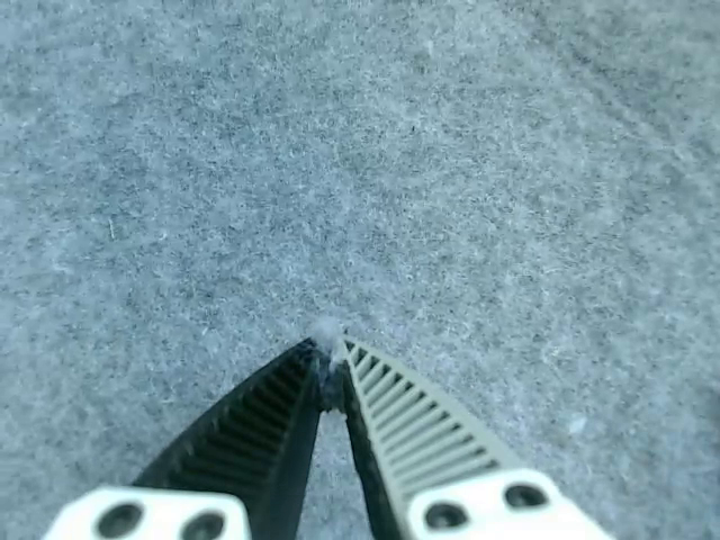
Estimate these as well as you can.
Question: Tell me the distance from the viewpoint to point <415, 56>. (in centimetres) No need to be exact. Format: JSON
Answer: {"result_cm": 17}

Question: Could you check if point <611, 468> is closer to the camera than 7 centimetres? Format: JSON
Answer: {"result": false}

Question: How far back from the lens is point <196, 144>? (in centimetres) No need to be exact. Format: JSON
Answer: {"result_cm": 18}

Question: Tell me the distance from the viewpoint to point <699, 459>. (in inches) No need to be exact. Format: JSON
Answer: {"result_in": 6}

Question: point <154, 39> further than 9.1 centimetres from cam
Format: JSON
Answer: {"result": true}

